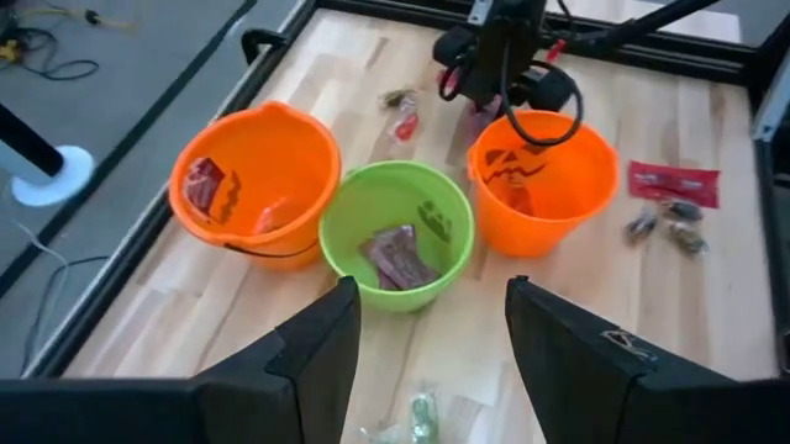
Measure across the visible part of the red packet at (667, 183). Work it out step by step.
Real size ~ 11.2 cm
Endpoints: (628, 179), (718, 189)
Size in pixels = sqrt((718 - 628)**2 + (189 - 179)**2) = 91 px
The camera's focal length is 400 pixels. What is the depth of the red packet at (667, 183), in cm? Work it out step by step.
Distance from the camera = focal length * real size / size in pixels = 400 * 11.2 / 91 = 49.2 cm
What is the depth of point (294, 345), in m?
0.07
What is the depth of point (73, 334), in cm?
44.2
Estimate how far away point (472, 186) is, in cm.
53.7
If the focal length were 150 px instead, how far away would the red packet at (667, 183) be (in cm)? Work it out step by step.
Distance from the camera = focal length * real size / size in pixels = 150 * 11.2 / 91 = 18.5 cm
